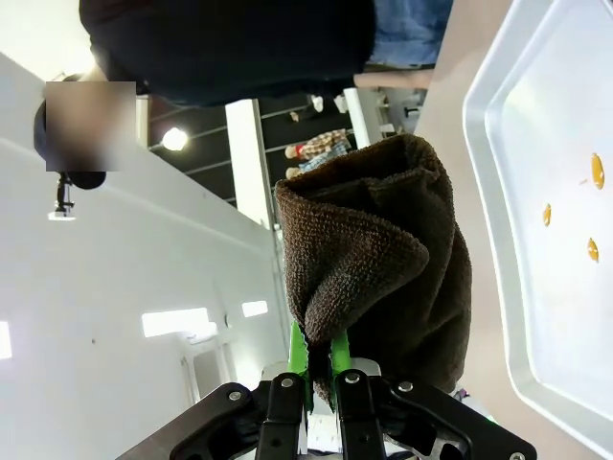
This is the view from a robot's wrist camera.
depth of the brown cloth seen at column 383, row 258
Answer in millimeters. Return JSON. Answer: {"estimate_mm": 120}
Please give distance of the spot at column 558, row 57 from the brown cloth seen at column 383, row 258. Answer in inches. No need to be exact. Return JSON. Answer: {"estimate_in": 9}
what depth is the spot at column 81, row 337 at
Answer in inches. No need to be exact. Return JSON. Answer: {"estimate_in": 69}
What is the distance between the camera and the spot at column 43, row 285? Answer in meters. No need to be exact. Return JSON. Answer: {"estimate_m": 1.55}
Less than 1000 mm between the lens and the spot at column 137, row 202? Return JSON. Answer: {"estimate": false}
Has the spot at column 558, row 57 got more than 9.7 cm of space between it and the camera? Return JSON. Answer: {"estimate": true}
